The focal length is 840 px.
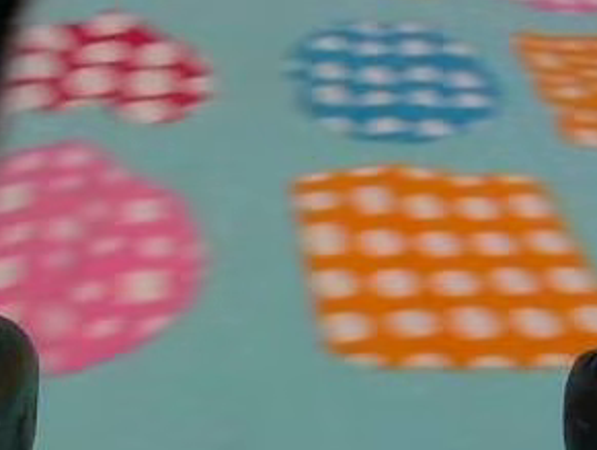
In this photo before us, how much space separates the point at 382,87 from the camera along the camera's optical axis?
1.759 feet

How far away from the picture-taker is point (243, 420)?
313mm

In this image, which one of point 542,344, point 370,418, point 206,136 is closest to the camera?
point 370,418

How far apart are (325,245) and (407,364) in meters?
0.082

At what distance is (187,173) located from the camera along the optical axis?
43.6 cm

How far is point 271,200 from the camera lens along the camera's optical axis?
1.406ft

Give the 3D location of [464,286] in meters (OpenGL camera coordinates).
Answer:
(0.078, -0.030, -0.394)

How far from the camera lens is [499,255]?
0.417 m

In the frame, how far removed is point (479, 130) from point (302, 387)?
9.43 inches

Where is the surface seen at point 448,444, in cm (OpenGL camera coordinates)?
(5.8, -8.5, -31.7)

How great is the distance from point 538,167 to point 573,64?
141mm

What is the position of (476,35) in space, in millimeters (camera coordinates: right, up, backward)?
(124, 130, -608)

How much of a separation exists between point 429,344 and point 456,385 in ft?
0.080

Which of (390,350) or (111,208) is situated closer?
(390,350)

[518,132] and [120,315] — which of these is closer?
[120,315]

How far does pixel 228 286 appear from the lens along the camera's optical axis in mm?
372

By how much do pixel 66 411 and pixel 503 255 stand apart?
0.742ft

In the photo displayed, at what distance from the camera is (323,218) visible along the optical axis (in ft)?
1.380

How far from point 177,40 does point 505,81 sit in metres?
0.214

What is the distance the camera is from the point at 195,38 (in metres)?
0.550

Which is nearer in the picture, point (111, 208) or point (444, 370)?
point (444, 370)

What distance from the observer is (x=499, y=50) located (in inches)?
23.45

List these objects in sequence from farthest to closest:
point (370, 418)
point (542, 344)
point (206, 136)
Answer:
point (206, 136) > point (542, 344) > point (370, 418)
